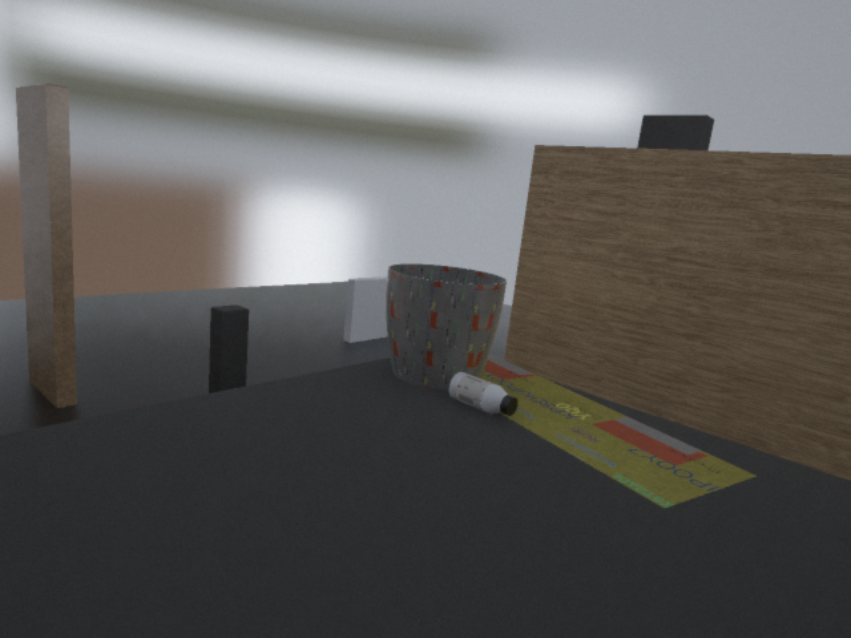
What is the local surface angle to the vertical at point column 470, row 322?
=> roughly 5°
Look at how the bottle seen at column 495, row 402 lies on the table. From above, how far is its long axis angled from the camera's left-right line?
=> roughly 43°
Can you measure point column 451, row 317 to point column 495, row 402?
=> roughly 15.8 centimeters
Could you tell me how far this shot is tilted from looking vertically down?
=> roughly 78°
